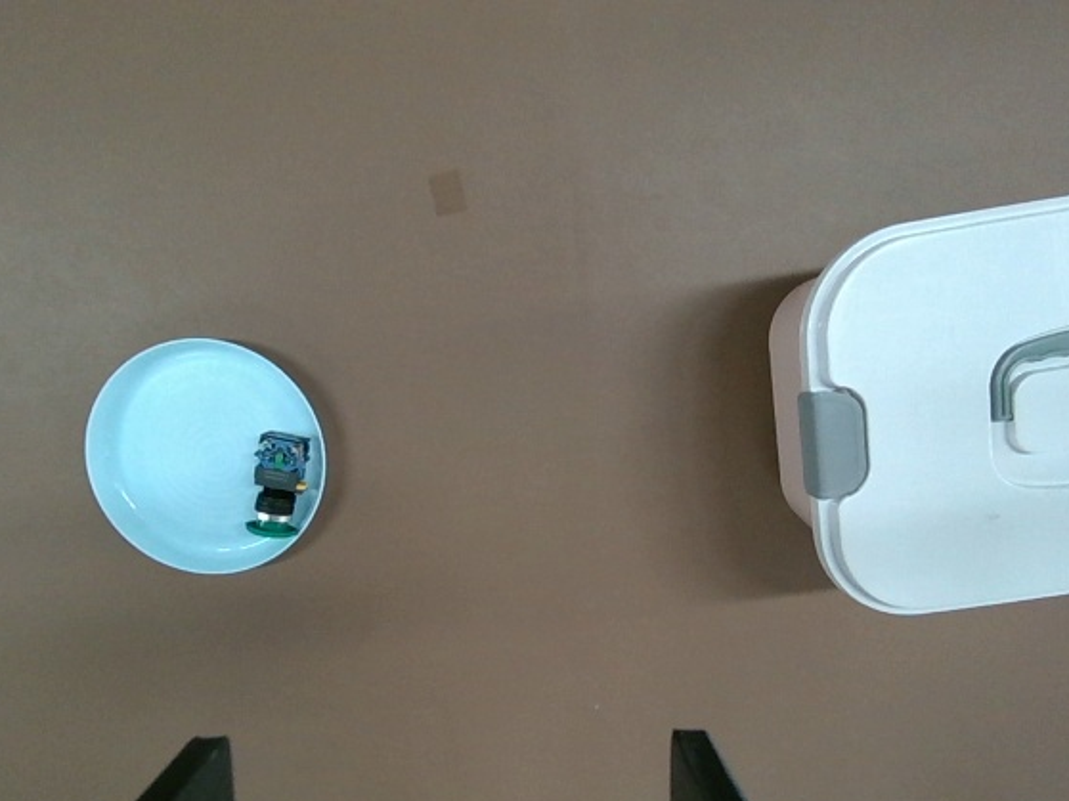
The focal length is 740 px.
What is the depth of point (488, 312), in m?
0.571
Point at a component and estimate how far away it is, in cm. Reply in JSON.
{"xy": [278, 484], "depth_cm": 56.1}
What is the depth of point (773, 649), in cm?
62.4
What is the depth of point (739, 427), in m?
0.589
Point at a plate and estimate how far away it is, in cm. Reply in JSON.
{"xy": [174, 440], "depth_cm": 58.6}
